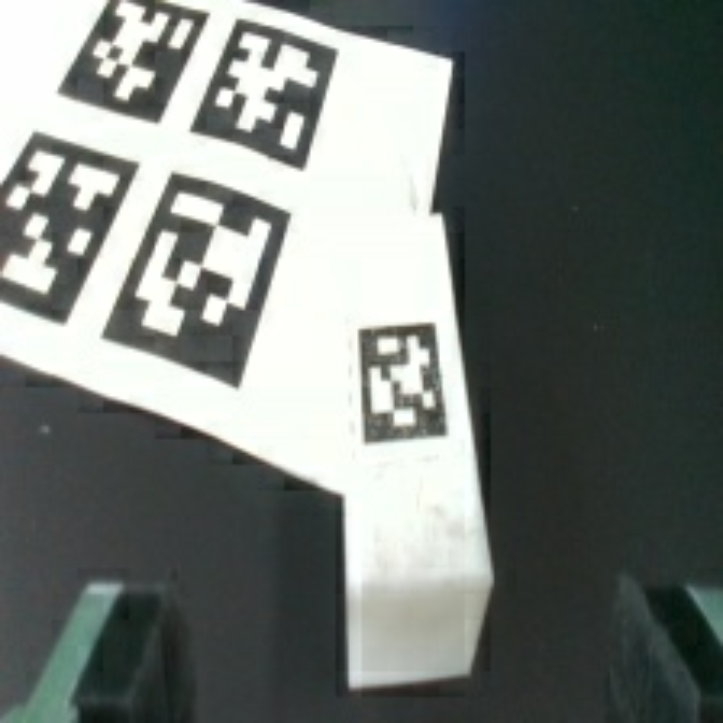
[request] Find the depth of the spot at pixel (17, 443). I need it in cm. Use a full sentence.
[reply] Along the camera's viewing axis, the spot at pixel (17, 443) is 15.1 centimetres out.
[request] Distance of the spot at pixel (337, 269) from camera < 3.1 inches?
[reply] no
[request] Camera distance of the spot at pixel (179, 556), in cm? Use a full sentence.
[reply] The spot at pixel (179, 556) is at a depth of 13.9 centimetres.
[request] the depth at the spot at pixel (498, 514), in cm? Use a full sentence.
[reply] The estimated depth of the spot at pixel (498, 514) from the camera is 14.4 centimetres.
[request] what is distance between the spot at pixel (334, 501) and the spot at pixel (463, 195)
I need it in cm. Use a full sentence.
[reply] The vector from the spot at pixel (334, 501) to the spot at pixel (463, 195) has a length of 8.8 centimetres.
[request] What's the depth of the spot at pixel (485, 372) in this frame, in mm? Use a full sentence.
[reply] Seen from the camera, the spot at pixel (485, 372) lies at a depth of 162 millimetres.
